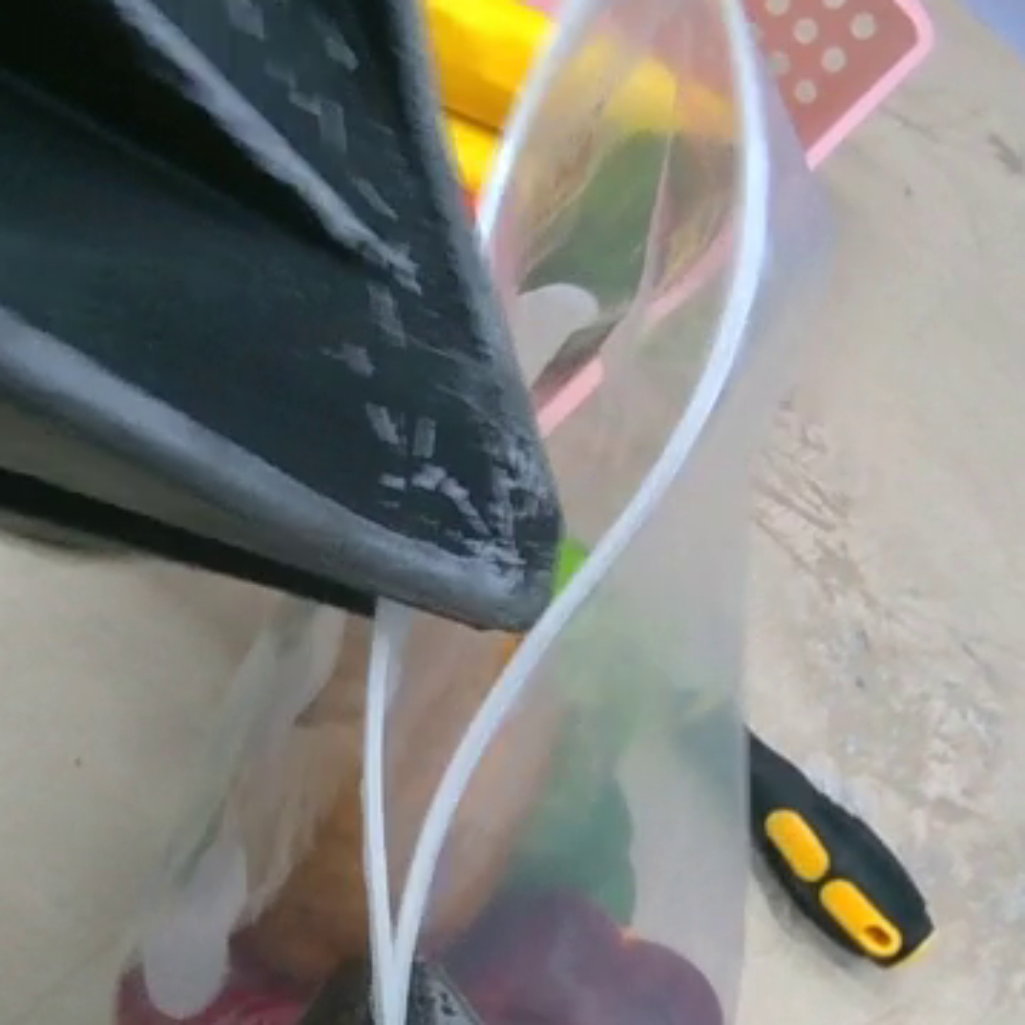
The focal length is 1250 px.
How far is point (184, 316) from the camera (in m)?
0.085
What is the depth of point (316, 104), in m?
0.092
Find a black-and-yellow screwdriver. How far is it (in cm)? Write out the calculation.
Position in the image: (848, 886)
Edge pixels: (751, 785), (915, 949)
Size in the image = √((915 - 751)² + (949 - 785)²) = 232 px
Actual size ≈ 6.8 cm
Depth = focal length · actual size / size in the image = 1250 · 6.8 / 232 = 36.6 cm
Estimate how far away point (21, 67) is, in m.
0.076
